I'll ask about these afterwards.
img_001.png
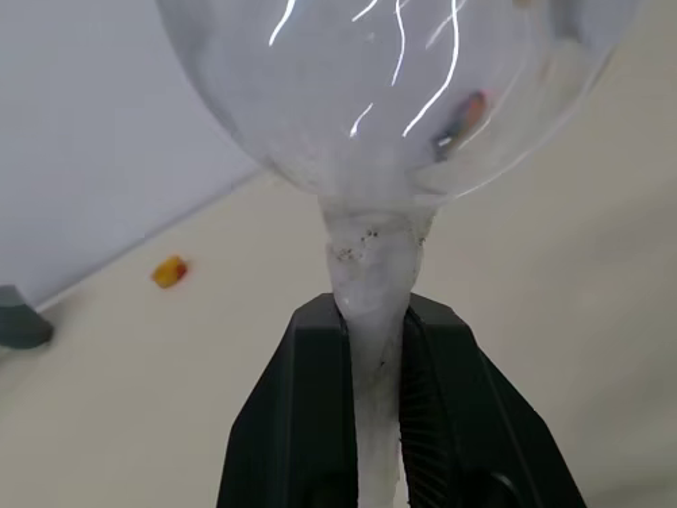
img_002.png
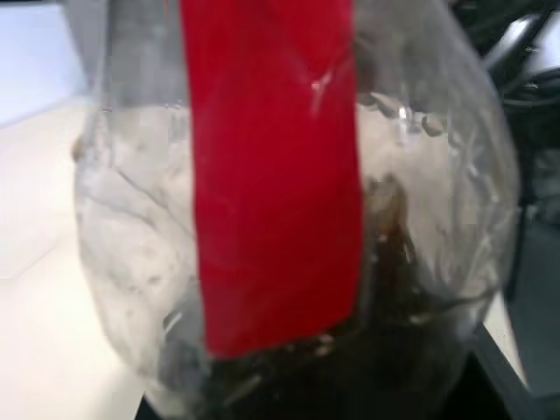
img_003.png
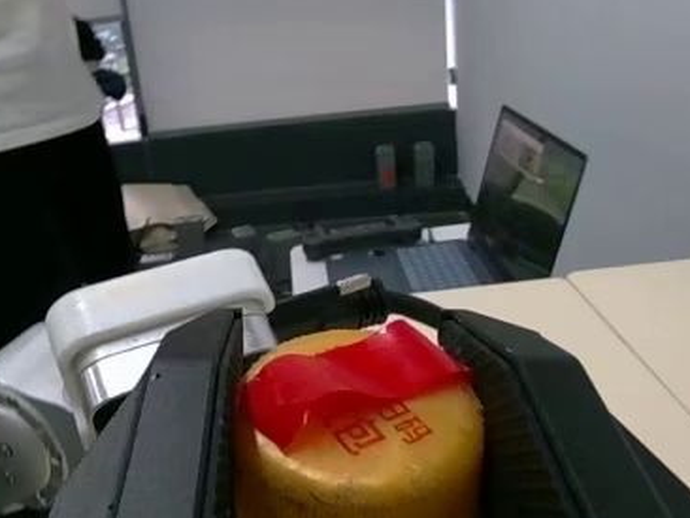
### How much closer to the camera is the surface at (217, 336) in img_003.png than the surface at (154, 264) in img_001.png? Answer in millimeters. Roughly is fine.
418 millimetres

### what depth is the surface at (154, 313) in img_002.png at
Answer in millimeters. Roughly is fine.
137 millimetres

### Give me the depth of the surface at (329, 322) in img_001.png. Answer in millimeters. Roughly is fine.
77 millimetres

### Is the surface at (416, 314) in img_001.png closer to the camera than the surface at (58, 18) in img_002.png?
yes

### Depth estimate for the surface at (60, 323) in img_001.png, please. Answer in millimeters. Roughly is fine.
521 millimetres

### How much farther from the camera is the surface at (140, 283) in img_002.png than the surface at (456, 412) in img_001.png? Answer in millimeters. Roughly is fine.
98 millimetres

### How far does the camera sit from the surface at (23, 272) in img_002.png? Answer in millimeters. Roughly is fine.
312 millimetres

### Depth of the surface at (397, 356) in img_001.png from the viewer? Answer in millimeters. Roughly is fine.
83 millimetres

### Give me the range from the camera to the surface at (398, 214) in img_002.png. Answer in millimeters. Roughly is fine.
110 millimetres

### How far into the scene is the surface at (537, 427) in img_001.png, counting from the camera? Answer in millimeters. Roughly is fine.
67 millimetres

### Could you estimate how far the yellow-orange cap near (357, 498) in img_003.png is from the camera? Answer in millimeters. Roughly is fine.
81 millimetres

